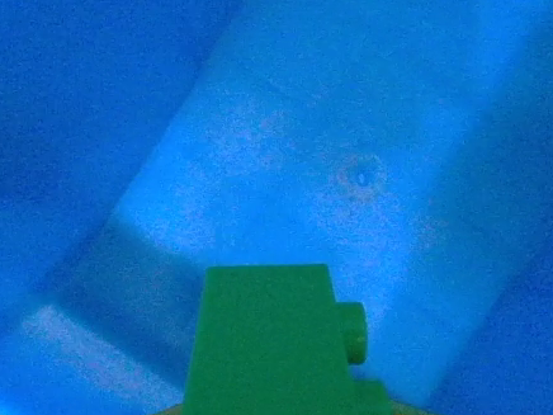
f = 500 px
* **camera depth of pixel <421, 342>:** 167 mm
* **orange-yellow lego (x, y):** no orange-yellow lego in view
* **the green lego at <270, 409> observed depth:** 53 mm
